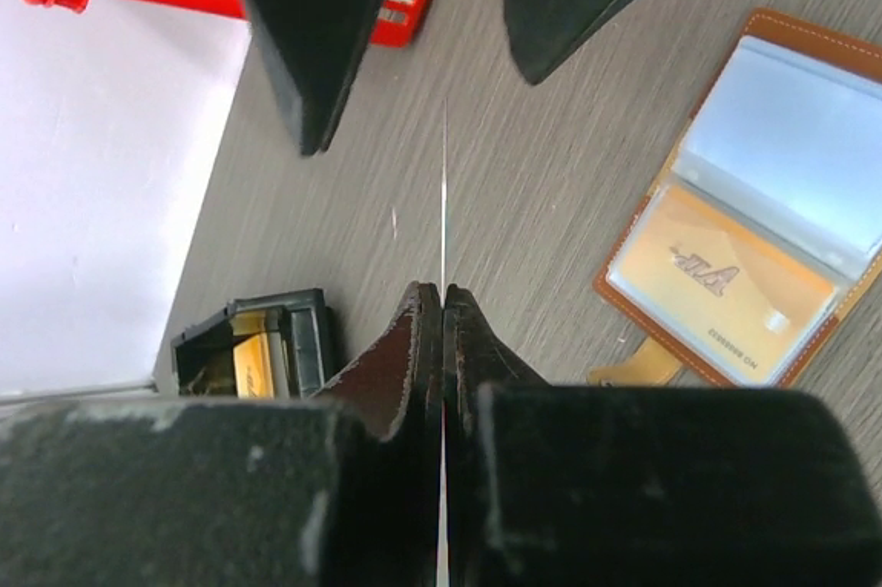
Operator: To grasp the yellow card at column 727, row 291, what opening width is needed? Roughly is fine. Don't use digits.
Robot: six centimetres
Operator: Give me the longest visible dimension of the yellow card at column 727, row 291. Roughly is fine. Don't use digits.
Robot: nine centimetres
Operator: Along the viewing direction, how far away is the yellow card at column 727, row 291? Roughly is fine. Don't use digits.
Robot: twenty-seven centimetres
